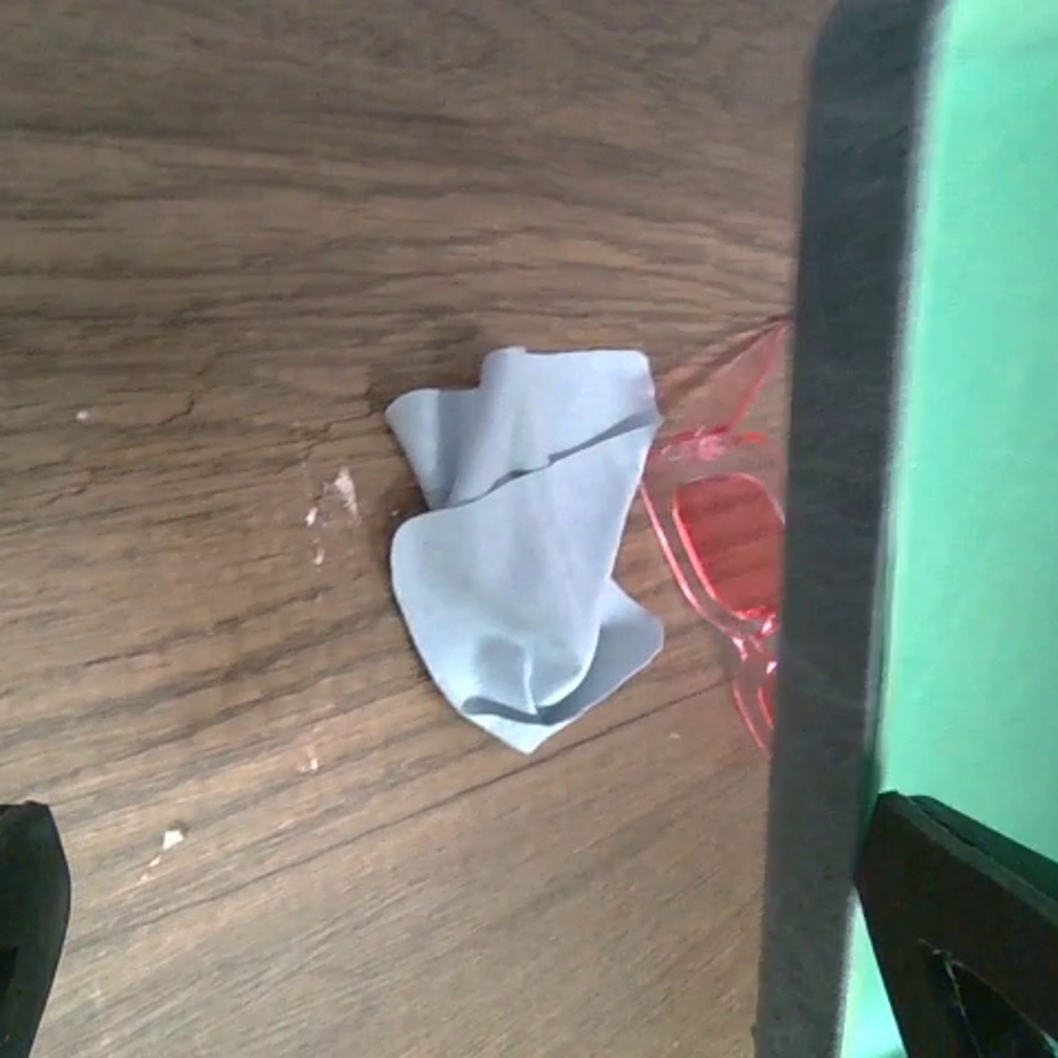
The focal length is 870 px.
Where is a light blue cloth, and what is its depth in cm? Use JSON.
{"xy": [525, 461], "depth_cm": 22.6}
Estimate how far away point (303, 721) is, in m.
0.198
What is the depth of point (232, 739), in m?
0.188
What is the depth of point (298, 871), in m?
0.197
